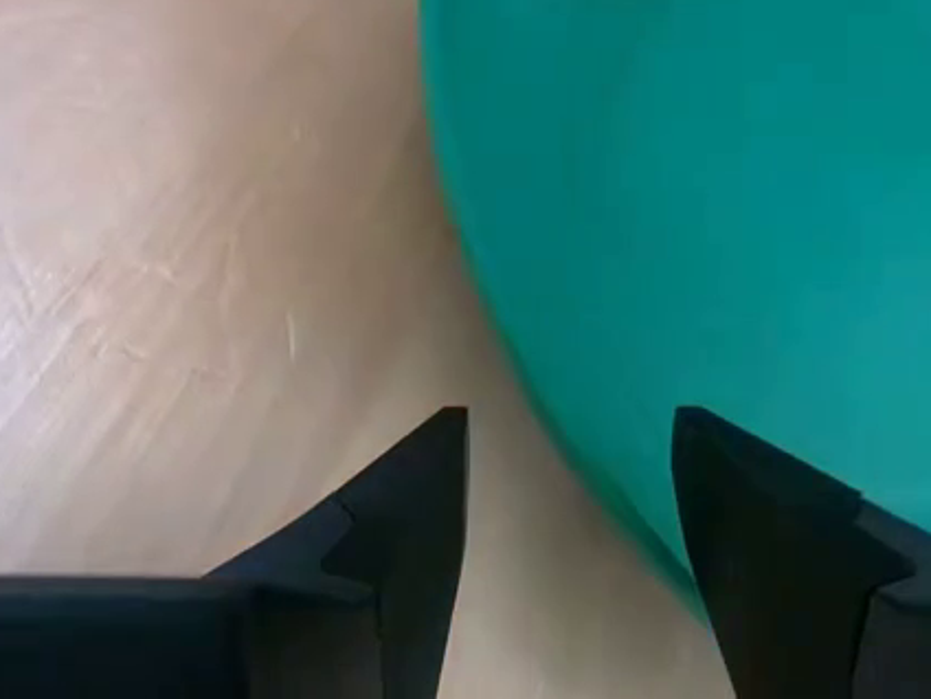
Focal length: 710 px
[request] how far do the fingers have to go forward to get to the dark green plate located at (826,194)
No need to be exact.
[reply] Approximately 8 cm.
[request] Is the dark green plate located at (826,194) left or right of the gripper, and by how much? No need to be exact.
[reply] Should be 7 cm right.
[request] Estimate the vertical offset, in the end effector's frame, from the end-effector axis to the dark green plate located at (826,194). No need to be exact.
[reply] Move 2 cm up.
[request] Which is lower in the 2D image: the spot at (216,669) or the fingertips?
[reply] The spot at (216,669) is lower in the 2D image.
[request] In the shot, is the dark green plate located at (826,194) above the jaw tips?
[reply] Yes.
